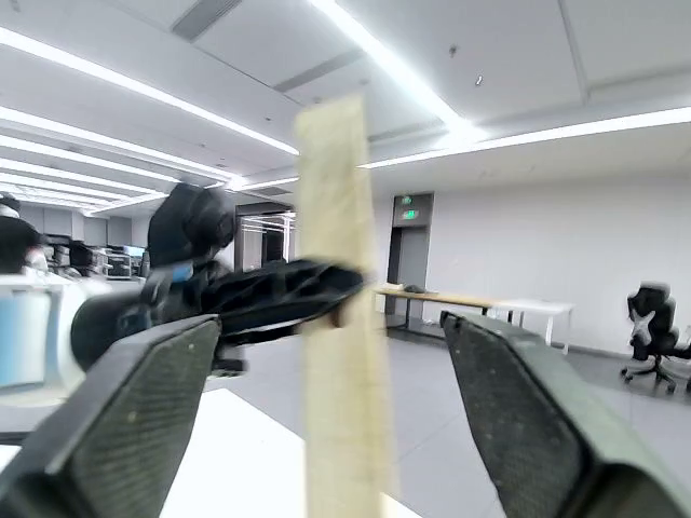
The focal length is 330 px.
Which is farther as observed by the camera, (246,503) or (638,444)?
(246,503)

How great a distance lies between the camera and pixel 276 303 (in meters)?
0.154

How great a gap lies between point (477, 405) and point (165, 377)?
0.233 feet

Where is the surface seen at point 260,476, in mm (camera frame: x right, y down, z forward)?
(-122, 293, 513)

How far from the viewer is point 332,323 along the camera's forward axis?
0.536ft

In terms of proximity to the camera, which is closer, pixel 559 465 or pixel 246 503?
pixel 559 465

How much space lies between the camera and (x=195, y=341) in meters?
0.081

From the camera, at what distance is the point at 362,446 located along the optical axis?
0.177m

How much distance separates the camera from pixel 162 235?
0.190 metres

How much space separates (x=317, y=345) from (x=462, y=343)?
0.094m

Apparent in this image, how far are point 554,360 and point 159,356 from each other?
0.081 meters

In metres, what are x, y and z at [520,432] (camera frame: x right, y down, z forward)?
(0.036, 0.028, 0.065)

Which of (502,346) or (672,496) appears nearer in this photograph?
(672,496)

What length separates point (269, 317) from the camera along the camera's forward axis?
0.506 ft

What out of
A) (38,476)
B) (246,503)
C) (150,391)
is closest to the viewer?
(38,476)

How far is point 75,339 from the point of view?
17.7 cm

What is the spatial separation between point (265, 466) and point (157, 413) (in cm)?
54.6

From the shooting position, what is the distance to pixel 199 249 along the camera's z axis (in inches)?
7.45

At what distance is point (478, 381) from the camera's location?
7.8cm

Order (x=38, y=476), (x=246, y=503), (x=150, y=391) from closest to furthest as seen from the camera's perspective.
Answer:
(x=38, y=476), (x=150, y=391), (x=246, y=503)

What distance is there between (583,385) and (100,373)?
9.1cm

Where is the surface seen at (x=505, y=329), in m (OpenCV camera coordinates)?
(0.039, 0.010, 0.077)
